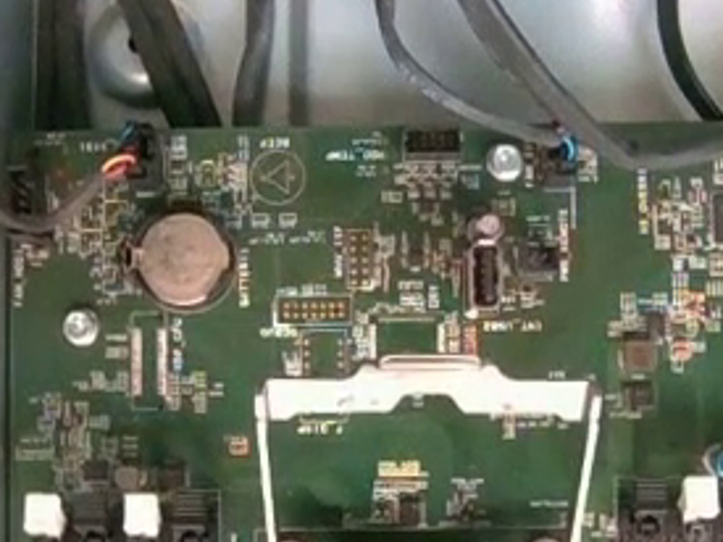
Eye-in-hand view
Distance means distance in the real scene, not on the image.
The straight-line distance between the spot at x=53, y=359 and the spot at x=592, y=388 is 11.8 cm.
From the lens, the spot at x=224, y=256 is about 22.7 cm away.
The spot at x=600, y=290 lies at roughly 23.1 cm from the camera.
